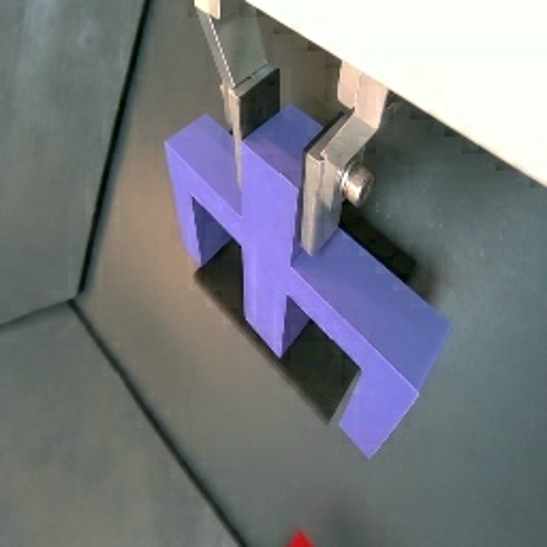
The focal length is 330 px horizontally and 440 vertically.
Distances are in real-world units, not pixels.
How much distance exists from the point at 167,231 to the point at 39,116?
0.14 metres

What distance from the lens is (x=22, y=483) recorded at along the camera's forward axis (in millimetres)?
308

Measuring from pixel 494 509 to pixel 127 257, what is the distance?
0.33 metres

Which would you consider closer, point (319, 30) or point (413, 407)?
point (319, 30)

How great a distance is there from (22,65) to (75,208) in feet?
0.32

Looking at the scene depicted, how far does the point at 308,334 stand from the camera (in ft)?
0.74

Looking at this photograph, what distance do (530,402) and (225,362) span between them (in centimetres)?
20.9

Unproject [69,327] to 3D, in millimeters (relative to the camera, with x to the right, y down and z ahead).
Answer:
(-219, 46, 366)

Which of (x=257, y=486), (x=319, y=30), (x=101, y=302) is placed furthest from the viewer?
(x=101, y=302)

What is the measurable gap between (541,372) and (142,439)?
31.8cm

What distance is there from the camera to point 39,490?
0.31 metres

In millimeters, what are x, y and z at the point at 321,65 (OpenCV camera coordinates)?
(36, -103, 219)

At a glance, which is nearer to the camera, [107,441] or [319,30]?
[319,30]

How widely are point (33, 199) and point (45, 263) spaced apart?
5.3cm

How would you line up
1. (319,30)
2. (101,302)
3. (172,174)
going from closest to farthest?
(319,30) → (172,174) → (101,302)

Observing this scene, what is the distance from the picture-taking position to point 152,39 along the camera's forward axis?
0.28 m

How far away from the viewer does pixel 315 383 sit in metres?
0.21

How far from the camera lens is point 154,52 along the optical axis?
11.20 inches

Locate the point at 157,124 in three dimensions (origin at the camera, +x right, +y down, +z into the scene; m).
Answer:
(-0.097, -0.098, 0.293)

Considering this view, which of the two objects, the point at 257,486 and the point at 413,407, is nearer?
the point at 413,407

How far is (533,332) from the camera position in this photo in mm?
180

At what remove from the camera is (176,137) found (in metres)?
0.19

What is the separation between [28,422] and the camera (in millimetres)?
328
